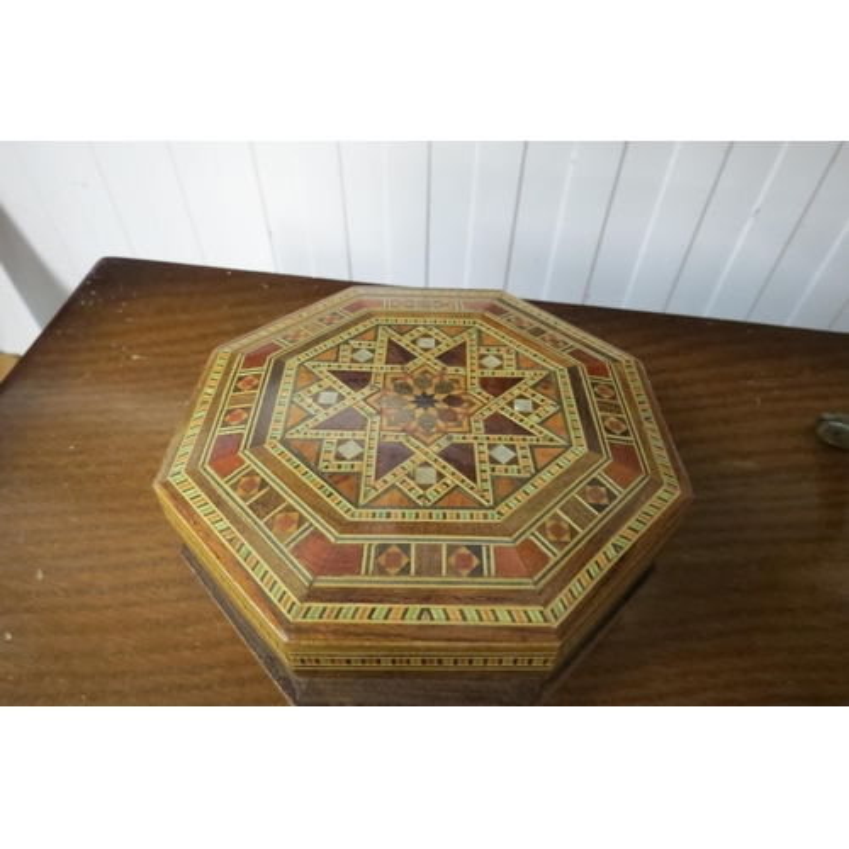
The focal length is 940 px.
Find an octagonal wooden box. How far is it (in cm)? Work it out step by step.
Pixel: (420, 491)
Edge pixels: (165, 501), (685, 481)
Apparent span = sqrt((685 - 165)^2 + (501 - 481)^2) = 520 px
Actual span ≈ 25.0 cm
Distance from the camera = focal length * actual span / apparent span = 940 * 25.0 / 520 = 45.2 cm
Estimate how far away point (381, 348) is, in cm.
52.9
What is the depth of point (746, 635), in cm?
46.2
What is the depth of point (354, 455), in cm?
46.7
